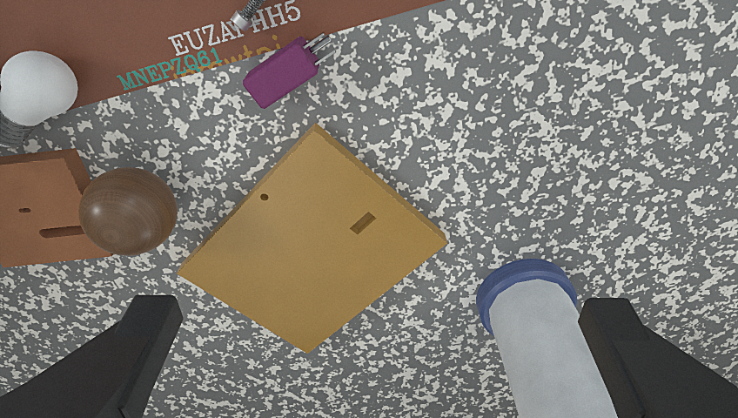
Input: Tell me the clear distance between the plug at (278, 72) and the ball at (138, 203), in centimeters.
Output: 10.0cm
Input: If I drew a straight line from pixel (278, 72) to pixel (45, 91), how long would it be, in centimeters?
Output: 14.9cm
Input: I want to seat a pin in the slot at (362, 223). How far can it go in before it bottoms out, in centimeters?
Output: 0.8cm
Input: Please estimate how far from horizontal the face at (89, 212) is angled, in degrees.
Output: 38 degrees
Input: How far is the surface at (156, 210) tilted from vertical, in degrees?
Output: 27 degrees
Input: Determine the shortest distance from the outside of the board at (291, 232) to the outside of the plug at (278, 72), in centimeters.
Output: 3.4cm
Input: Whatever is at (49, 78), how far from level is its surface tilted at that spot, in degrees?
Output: 53 degrees
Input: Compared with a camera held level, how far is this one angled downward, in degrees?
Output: 59 degrees
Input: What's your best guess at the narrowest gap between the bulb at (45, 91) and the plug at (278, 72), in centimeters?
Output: 11.5cm
